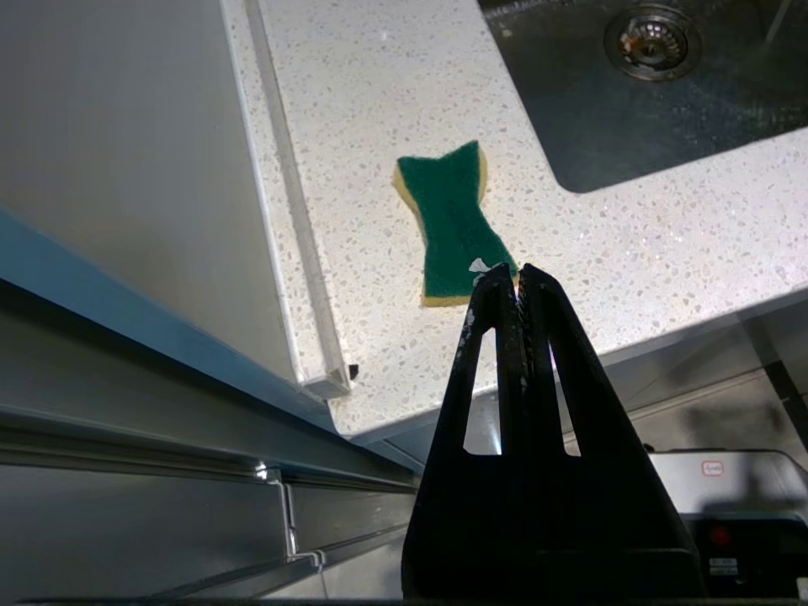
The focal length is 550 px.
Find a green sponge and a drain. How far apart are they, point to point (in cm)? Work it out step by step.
Green sponge: pixel (439, 183), depth ≈ 34.0 cm
Drain: pixel (653, 36), depth ≈ 66.9 cm
Offset across the image ≈ 35.8 cm
Depth offset = 66.9 - 34.0 = 32.9 cm
Straight-line distance = sqrt(offset across the image^2 + depth offset^2) = sqrt(35.8^2 + 32.9^2) = 48.6 cm
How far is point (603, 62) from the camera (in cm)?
65.6
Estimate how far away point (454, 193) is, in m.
0.336
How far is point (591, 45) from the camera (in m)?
0.666
